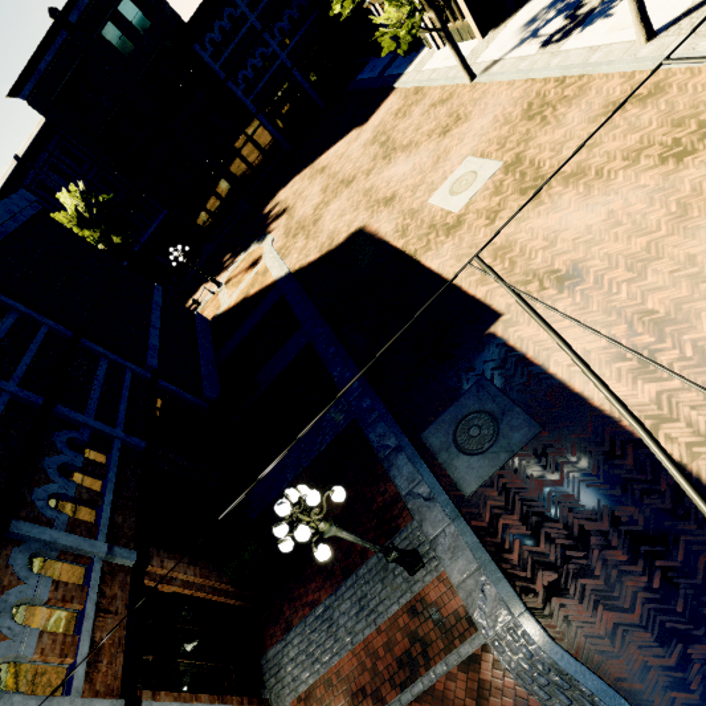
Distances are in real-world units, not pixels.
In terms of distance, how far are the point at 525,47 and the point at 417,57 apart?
31.7ft

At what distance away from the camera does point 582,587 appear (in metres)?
6.46

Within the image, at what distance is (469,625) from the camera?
7061 mm

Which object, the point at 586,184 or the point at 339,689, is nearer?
the point at 339,689

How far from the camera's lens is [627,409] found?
8.56ft

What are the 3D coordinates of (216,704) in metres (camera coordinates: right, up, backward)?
(-2.71, -6.98, -7.86)

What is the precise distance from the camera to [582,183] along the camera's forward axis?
11269 millimetres

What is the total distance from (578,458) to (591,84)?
38.3 ft

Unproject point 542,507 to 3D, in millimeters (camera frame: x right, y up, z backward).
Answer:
(3377, -2799, -7489)

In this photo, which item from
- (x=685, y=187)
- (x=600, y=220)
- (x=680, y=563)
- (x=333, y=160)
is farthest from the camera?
(x=333, y=160)

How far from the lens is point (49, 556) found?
26.0ft

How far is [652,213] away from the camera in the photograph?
370 inches

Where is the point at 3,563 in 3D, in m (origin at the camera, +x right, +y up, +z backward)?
(-6.22, -3.76, -7.13)

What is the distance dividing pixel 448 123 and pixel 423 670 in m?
18.8

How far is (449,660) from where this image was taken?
22.7 feet

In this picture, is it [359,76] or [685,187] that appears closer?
[685,187]

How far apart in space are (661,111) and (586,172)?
1.94 metres

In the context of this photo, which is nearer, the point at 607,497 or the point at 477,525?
the point at 607,497

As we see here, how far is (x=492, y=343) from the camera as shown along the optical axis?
10328 mm

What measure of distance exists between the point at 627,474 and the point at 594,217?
632 centimetres

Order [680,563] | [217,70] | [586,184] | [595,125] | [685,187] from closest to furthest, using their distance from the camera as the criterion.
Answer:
[680,563] < [685,187] < [586,184] < [595,125] < [217,70]

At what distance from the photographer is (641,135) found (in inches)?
426

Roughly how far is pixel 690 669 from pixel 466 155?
50.3 feet
